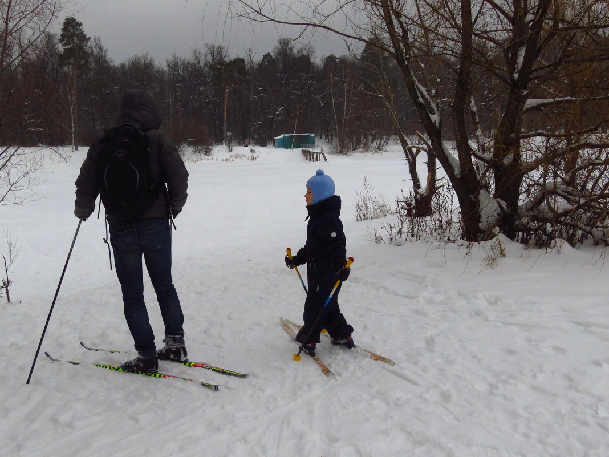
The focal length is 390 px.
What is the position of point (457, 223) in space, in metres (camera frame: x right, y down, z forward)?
(2.49, -0.08, 6.43)

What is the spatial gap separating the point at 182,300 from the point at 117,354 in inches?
68.4

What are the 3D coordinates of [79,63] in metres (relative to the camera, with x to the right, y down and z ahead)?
(-20.45, -15.03, 35.81)

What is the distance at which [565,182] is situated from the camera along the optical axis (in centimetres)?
468

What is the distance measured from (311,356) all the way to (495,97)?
485 centimetres

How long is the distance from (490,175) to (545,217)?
1.00m

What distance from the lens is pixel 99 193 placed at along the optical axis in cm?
297

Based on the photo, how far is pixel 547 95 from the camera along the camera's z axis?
219 inches

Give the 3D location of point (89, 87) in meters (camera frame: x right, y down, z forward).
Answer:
(-21.97, -14.41, 40.31)

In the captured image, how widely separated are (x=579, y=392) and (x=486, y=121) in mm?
5233

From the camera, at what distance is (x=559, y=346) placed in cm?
300

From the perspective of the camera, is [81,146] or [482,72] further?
[81,146]

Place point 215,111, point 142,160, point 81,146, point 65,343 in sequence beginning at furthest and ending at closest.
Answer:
point 215,111 → point 81,146 → point 65,343 → point 142,160

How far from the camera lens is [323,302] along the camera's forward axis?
3322mm

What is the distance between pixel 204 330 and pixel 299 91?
155ft

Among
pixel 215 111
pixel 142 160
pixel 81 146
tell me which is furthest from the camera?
pixel 215 111

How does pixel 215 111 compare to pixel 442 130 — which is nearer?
pixel 442 130

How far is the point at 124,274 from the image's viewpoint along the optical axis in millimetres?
2996

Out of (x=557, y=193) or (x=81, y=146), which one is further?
(x=81, y=146)

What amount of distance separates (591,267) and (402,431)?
3.23 m

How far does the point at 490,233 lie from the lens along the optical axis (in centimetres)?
524

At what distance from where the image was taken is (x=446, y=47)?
4859mm

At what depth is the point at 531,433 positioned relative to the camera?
2176 millimetres
